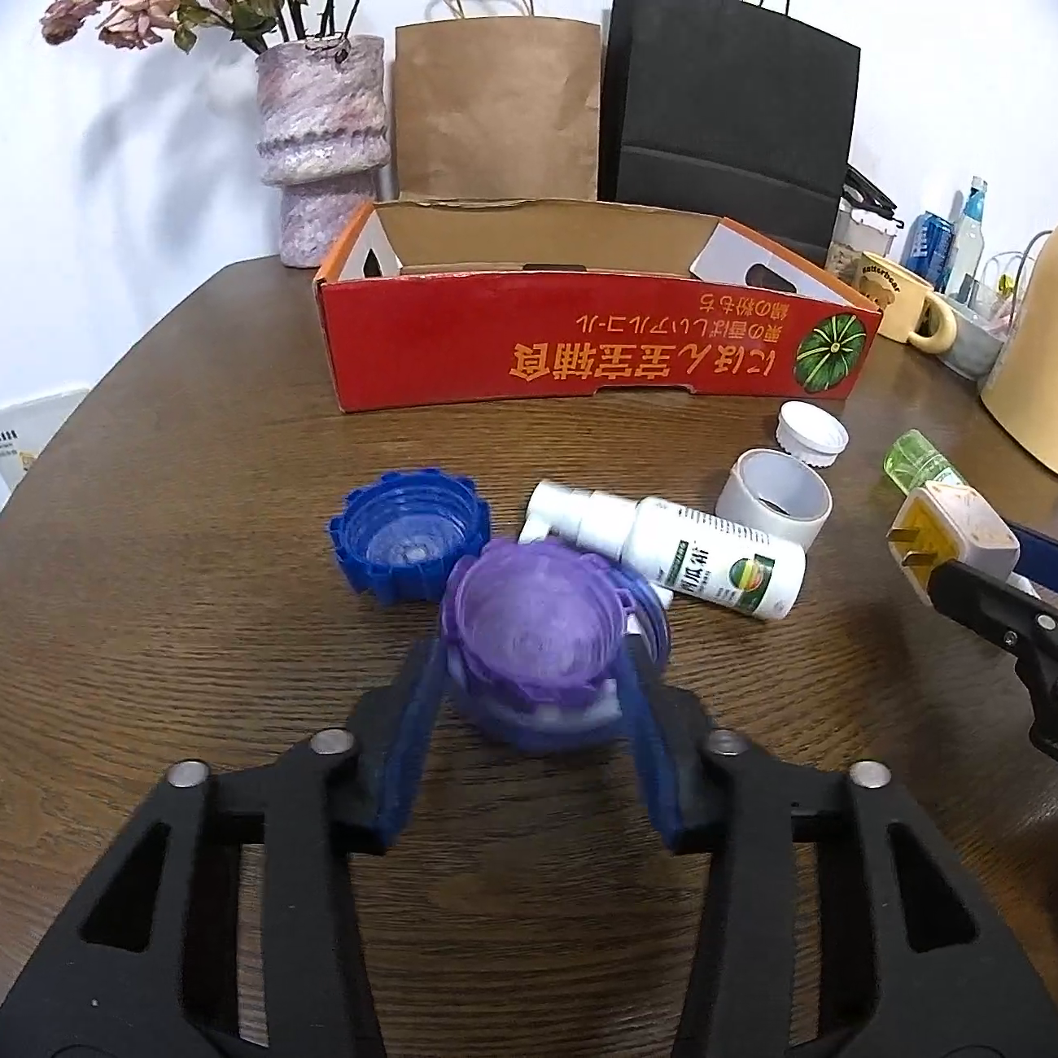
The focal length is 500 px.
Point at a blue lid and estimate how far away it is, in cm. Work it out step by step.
Location: (401, 531)
Endpoints: (332, 543), (490, 529)
Size in the image = sqrt((490 - 332)**2 + (543 - 529)**2) = 159 px
Physical size ~ 5.1 cm
Depth = focal length * physical size / size in the image = 500 * 5.1 / 159 = 16.0 cm
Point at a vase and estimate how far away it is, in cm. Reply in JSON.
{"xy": [325, 141], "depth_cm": 31.9}
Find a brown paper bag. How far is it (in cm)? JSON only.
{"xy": [496, 101], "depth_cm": 35.4}
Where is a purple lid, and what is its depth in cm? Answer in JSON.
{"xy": [532, 618], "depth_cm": 12.3}
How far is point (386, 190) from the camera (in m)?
0.44
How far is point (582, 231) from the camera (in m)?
0.39
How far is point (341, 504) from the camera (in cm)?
19.1
